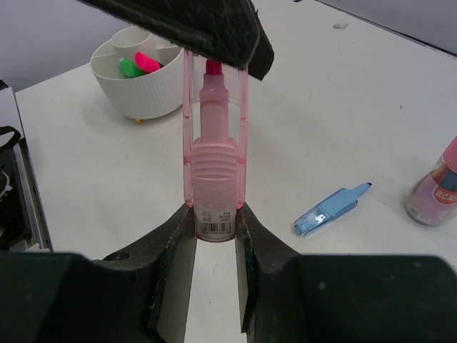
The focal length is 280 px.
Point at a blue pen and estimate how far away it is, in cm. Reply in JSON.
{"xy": [343, 200], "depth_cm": 33.2}
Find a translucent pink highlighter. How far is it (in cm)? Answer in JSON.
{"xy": [215, 86], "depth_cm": 11.1}
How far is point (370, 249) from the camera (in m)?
0.308
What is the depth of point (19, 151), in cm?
47.1
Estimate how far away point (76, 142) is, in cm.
46.6
